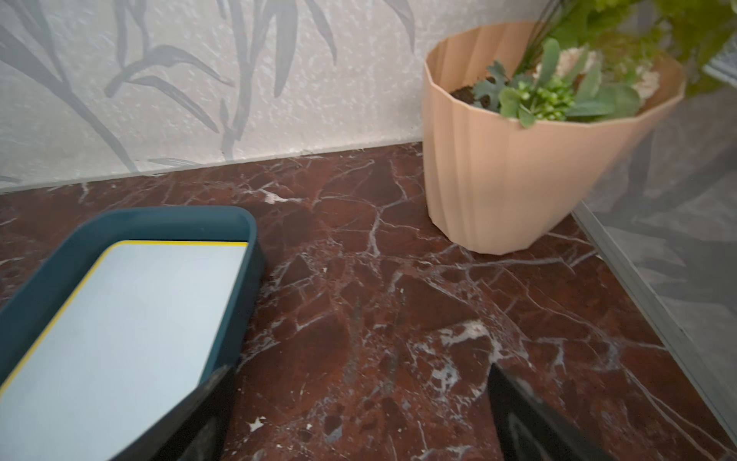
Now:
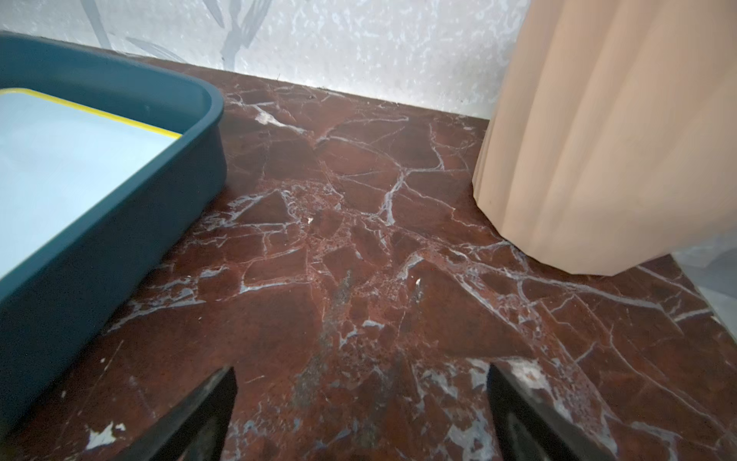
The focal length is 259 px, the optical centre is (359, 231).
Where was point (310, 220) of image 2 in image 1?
[325, 269]
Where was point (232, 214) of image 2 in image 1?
[275, 281]
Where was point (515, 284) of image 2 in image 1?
[464, 272]
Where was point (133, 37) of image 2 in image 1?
[152, 158]
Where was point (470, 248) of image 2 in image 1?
[432, 256]
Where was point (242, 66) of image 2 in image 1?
[239, 153]
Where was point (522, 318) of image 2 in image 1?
[470, 295]
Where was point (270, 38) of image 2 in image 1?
[255, 129]
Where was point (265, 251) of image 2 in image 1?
[304, 299]
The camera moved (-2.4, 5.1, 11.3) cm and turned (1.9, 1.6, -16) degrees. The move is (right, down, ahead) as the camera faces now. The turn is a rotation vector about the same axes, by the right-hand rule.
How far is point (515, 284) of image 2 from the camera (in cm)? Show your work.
Match in image 1: (464, 272)
Lens distortion: small
With the camera's turn undone = (464, 272) rotated by (-1.9, -1.6, 16) degrees = (440, 307)
Shift in x = 440 - 515 = -75 px
Pixels from centre = 440 - 359 = 81 px
Depth = (focal length · move right - pixels from centre · move ahead) / shift = (259 · (-2.4) - 81 · 11.3) / (-75) = (-621.6 - 915.3) / (-75) = -1536.9 / (-75) = 20.5 cm
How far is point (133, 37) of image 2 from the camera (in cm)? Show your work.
Match in image 1: (152, 158)
Lens distortion: small, but non-square pixels can throw off triangulation
Depth by eye ≈ 40.9 cm
